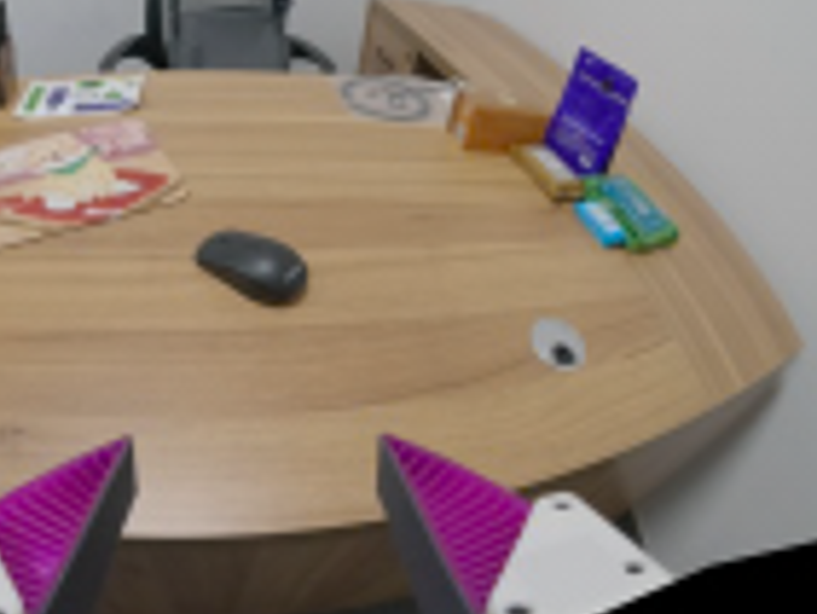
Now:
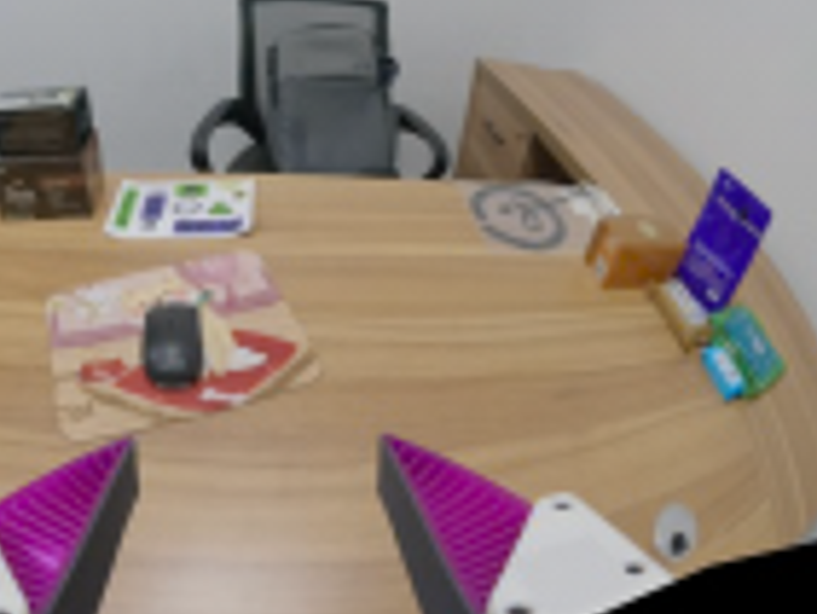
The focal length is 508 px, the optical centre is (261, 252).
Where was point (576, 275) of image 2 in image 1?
[439, 141]
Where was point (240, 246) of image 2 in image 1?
[127, 117]
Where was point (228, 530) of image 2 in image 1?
[99, 306]
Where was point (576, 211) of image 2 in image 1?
[443, 97]
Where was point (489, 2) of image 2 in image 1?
out of view
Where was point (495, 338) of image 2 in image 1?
[350, 176]
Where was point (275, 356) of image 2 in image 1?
[149, 184]
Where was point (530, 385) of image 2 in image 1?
[382, 208]
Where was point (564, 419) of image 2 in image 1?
[418, 236]
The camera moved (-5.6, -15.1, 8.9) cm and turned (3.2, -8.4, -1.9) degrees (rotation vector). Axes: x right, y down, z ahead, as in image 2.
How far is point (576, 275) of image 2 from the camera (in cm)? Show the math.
In image 1: (439, 141)
Lens distortion: too large to triangulate
Depth by eye ≈ 59.7 cm
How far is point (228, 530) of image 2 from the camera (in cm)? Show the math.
In image 1: (99, 306)
Lens distortion: too large to triangulate
Depth by eye ≈ 36.0 cm
